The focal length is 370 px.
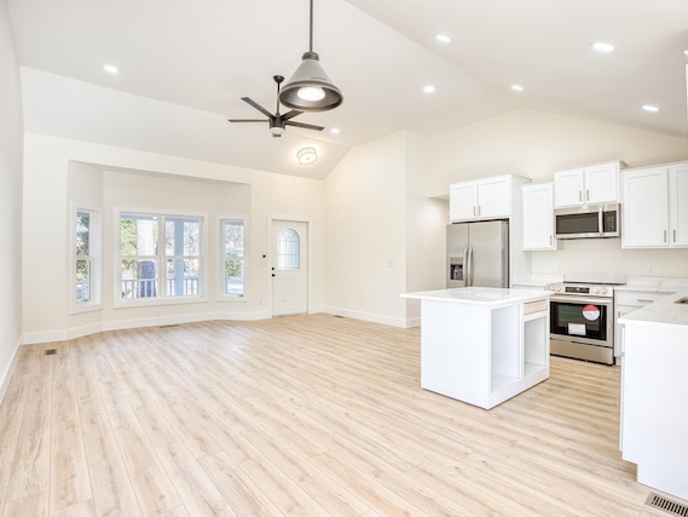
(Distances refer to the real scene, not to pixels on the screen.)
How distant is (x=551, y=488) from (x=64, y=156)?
23.3 ft

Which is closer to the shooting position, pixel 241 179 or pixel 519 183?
pixel 519 183

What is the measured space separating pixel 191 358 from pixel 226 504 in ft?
10.1

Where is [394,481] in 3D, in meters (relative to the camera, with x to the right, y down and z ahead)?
(0.29, 1.27, 2.11)

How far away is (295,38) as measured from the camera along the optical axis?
3964mm

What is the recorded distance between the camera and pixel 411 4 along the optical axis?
9.64ft

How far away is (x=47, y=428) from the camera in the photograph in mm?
2884

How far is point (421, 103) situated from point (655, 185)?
124 inches

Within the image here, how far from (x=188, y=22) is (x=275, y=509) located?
4143 millimetres

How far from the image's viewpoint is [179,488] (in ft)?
6.84

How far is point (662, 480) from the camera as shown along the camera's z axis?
6.44 feet

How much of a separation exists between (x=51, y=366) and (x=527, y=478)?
5.09 m

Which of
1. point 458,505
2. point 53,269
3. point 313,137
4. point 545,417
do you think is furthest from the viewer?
point 313,137

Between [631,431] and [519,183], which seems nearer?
[631,431]

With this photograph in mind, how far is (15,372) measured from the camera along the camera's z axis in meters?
4.22

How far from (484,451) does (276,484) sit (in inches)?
52.9

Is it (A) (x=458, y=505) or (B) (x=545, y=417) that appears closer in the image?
(A) (x=458, y=505)

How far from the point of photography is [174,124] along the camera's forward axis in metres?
5.92

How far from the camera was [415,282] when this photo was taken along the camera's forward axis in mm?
6730

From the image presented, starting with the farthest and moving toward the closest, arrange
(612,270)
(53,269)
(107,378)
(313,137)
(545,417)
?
1. (313,137)
2. (53,269)
3. (612,270)
4. (107,378)
5. (545,417)

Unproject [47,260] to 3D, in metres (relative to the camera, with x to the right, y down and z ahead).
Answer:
(-4.37, 0.04, 5.62)

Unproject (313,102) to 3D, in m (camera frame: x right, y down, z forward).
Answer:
(-0.21, -1.10, 2.61)

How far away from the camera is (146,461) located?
237 centimetres
